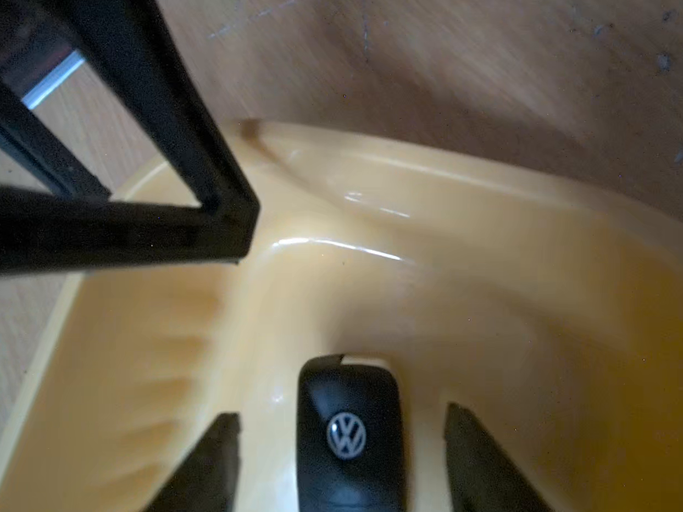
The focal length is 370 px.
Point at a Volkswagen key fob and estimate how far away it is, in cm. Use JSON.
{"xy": [350, 428], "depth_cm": 11.2}
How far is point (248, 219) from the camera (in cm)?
8.5
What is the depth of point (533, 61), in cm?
14.9
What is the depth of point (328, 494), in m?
0.111
